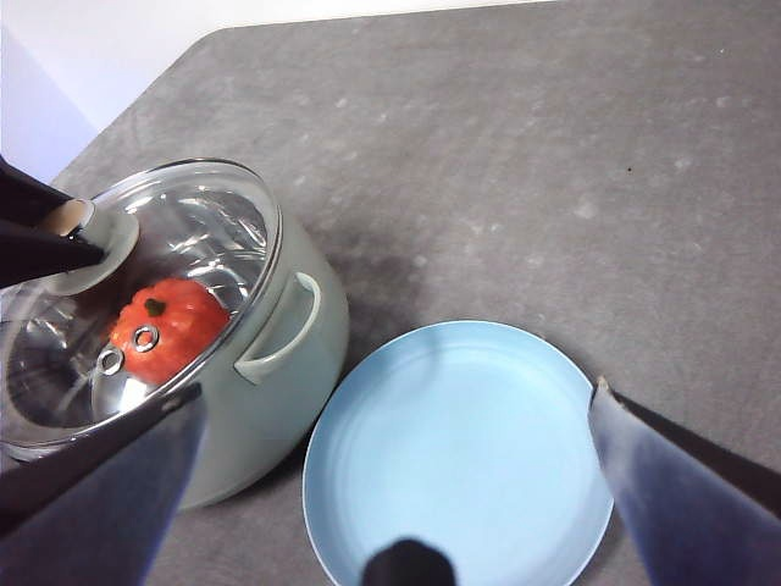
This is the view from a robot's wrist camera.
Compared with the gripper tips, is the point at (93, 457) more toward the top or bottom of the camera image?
Bottom.
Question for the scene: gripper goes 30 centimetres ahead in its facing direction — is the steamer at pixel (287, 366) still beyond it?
No.
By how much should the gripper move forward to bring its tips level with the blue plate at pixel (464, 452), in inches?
7.5 inches.
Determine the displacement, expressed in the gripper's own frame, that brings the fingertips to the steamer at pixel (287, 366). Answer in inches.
Left 2.8 inches, down 3.8 inches and forward 7.4 inches.
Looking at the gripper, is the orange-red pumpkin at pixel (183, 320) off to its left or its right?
Left.
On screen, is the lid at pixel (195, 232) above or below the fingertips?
Above.
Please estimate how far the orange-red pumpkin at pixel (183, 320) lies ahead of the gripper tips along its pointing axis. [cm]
23.9 centimetres.
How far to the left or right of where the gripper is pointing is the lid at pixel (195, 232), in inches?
Left 6.8 inches.
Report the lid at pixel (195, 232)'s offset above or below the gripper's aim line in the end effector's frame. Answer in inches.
Down 1.9 inches.
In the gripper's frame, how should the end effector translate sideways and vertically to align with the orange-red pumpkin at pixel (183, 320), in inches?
Left 6.0 inches and down 3.4 inches.
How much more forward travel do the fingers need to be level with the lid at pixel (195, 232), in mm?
337 millimetres.
